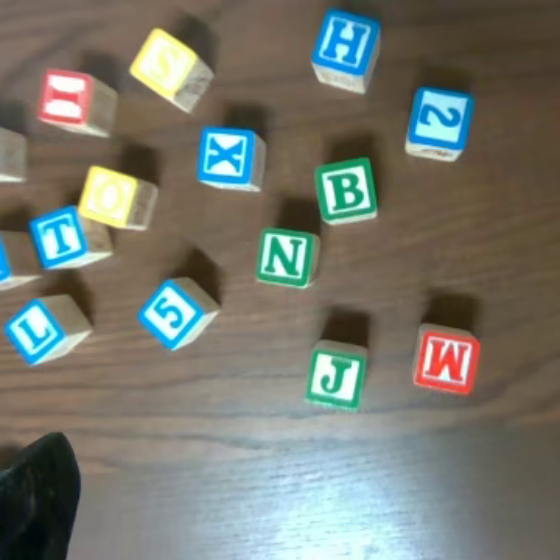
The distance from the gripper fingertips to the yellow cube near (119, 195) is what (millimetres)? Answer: 238
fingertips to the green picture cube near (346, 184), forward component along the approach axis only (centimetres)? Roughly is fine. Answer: 20
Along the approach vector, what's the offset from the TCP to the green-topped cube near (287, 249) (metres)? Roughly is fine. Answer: 0.19
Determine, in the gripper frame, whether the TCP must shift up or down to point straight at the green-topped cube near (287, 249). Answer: down
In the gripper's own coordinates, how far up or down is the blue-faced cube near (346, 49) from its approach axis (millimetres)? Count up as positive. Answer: 71
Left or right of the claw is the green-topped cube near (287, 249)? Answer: left
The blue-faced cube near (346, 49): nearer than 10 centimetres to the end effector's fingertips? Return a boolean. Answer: False
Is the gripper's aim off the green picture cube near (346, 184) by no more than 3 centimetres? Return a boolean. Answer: True
